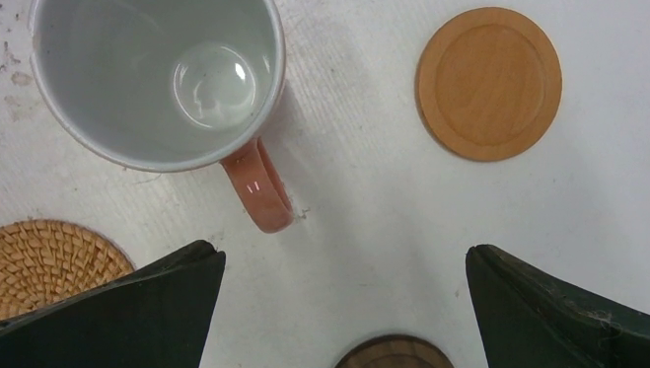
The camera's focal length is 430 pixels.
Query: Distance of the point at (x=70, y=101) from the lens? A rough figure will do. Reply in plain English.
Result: 148mm.
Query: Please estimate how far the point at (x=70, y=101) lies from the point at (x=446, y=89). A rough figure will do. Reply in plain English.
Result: approx 188mm
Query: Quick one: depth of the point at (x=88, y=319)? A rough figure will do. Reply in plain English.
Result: Approximately 82mm.
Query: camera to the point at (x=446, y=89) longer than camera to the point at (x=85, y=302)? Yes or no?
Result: yes
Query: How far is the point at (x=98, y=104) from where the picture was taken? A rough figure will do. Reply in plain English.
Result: Somewhere near 157mm.
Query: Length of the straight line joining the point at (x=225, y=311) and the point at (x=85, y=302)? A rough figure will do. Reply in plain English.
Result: Just about 176mm.
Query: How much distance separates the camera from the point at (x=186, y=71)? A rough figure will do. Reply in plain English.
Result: Its depth is about 243mm.
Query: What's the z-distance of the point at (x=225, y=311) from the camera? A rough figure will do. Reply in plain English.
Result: The point at (x=225, y=311) sits about 259mm away.
